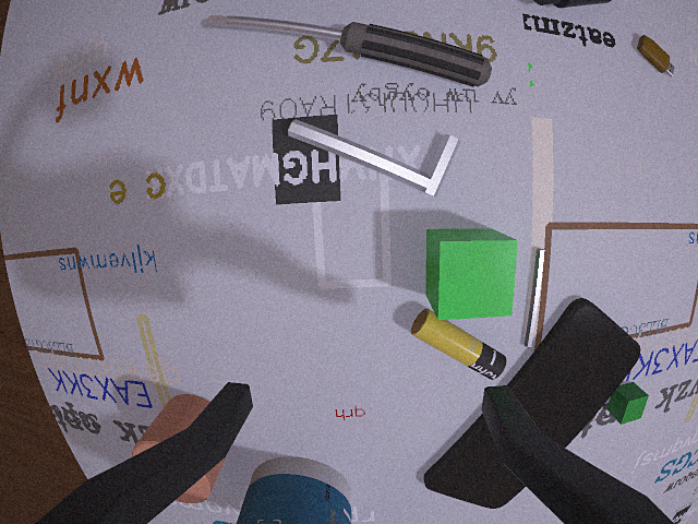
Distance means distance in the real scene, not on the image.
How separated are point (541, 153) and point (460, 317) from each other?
0.088 metres

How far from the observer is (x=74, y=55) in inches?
5.66

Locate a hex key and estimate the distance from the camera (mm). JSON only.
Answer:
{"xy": [381, 159], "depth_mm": 147}

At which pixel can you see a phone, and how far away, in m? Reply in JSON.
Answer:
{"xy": [550, 396], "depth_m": 0.169}

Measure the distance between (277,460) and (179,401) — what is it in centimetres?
6.8

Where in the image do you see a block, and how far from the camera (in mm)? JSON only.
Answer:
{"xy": [470, 273], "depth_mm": 131}

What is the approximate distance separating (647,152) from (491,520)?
0.883 ft

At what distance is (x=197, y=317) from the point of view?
0.575ft

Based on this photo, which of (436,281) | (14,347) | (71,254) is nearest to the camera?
(436,281)

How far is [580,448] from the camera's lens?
0.188 metres

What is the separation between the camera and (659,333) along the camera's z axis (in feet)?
0.546

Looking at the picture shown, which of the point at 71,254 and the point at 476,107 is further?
the point at 71,254

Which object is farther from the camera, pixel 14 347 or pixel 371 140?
pixel 14 347

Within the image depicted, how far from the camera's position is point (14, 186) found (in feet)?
0.536

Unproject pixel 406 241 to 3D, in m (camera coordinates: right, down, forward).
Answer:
(0.026, -0.009, 0.161)

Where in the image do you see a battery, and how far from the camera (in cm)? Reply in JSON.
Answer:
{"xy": [458, 344], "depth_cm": 15.7}

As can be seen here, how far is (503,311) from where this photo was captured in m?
0.134

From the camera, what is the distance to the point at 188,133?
0.154 m

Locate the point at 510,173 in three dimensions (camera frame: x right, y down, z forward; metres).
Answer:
(0.074, -0.041, 0.151)

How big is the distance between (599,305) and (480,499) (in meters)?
0.145

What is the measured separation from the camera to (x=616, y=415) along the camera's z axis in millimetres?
168

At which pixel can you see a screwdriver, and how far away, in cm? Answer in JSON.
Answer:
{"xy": [383, 47], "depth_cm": 12.8}

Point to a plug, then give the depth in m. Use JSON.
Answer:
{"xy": [656, 55], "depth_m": 0.122}
